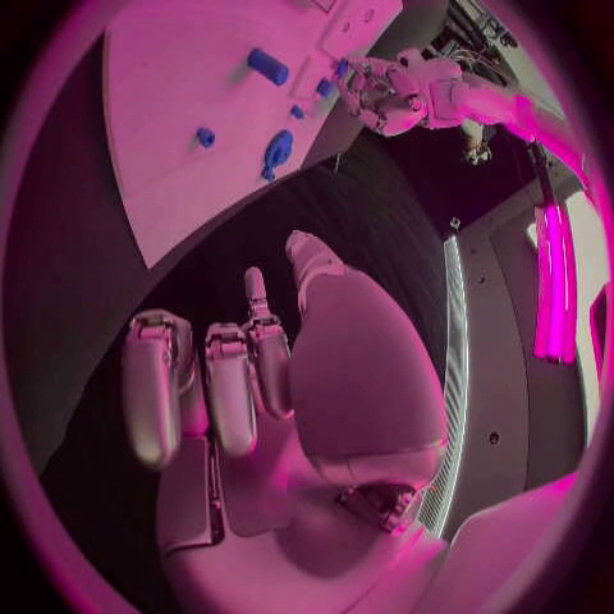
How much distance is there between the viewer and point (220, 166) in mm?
181

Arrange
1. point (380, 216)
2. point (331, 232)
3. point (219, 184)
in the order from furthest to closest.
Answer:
point (380, 216), point (331, 232), point (219, 184)

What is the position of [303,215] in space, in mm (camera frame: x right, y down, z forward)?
(12, -448, 1010)

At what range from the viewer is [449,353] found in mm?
1541

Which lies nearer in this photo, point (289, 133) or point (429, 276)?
point (289, 133)

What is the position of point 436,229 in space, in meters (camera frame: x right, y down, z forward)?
(2.172, -0.992, 2.180)

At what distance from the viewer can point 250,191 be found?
0.298 meters

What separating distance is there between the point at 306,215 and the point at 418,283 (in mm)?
1253

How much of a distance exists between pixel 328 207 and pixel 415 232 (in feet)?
4.267

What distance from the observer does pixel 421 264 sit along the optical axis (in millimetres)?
1610

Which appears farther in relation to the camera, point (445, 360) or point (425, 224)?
point (425, 224)

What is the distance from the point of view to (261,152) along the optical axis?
0.764 ft

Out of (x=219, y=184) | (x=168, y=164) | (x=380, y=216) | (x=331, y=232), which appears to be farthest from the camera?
(x=380, y=216)

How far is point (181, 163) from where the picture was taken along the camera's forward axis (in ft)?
0.405

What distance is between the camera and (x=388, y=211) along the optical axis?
1.524 metres

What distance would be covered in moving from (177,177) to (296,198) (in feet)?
3.247

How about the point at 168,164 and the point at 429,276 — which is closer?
the point at 168,164

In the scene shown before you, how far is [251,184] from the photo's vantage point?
0.284 metres

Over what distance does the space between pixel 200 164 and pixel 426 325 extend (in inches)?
71.88

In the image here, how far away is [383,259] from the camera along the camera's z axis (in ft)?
4.208

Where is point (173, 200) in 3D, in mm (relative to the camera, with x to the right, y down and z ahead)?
(-144, -96, 149)

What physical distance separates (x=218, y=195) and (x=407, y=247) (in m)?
1.806

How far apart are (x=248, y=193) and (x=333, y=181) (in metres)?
1.196
